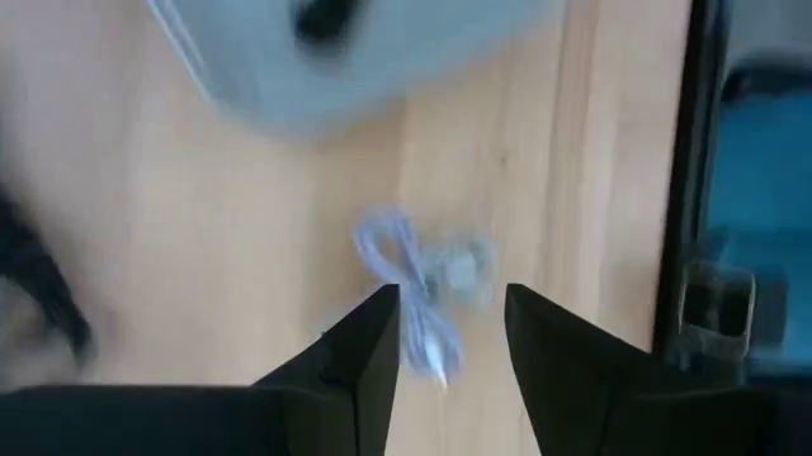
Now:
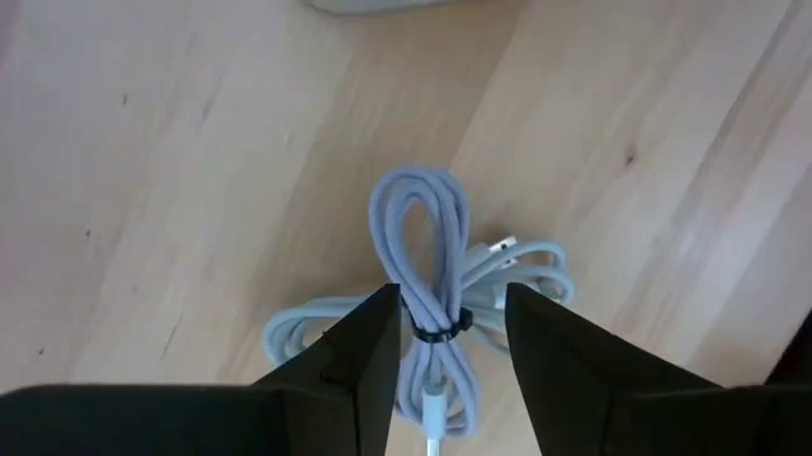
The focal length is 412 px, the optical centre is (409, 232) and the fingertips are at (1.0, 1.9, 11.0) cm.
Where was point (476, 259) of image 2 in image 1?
[425, 251]
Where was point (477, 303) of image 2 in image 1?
[434, 270]
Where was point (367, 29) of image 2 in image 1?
[319, 142]
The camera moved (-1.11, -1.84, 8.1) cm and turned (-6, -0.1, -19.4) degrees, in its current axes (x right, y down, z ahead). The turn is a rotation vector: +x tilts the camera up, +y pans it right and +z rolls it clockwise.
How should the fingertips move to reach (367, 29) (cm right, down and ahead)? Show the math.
Match in image 1: (319, 142)
Lens distortion: small
Without the rotation = (319, 142) rotated by (6, 0.1, 19.4) degrees = (360, 71)
Parallax in y = 71 - 29 = 42 px
Pixels from centre = 71 - 232 = -161 px
Depth = (focal length * move down - pixels from centre * move ahead) / parallax = (412 * (-1.84) - (-161) * 8.1) / 42 = (-758.08 - (-1304.1)) / 42 = 546.02 / 42 = 13.0 cm
Right of the camera = (x - centre x) * depth / focal length = (367 - 409) * 13.0 / 412 = -1.3 cm
Down from the camera = (y - centre y) * depth / focal length = (29 - 232) * 13.0 / 412 = -6.4 cm
From the fingertips = (right, down, depth) - fingertips = (-1.3, -6.4, 13.0) - (1.0, 1.9, 11.0) = (-2.3, -8.3, 2.0) cm
Between the fingers? no
